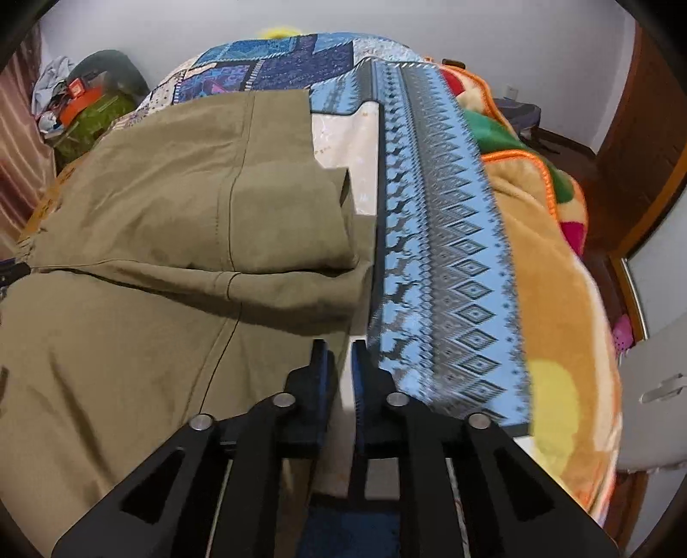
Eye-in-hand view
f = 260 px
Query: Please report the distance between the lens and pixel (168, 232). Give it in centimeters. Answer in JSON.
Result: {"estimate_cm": 13}
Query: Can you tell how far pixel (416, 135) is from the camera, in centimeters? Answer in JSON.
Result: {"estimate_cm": 21}
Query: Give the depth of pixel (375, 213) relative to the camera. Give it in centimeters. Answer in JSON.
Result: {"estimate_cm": 18}
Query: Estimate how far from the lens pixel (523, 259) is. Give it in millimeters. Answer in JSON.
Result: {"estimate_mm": 143}
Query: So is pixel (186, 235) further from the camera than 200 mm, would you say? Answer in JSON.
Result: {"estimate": false}
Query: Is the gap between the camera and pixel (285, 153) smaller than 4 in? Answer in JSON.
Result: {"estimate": false}
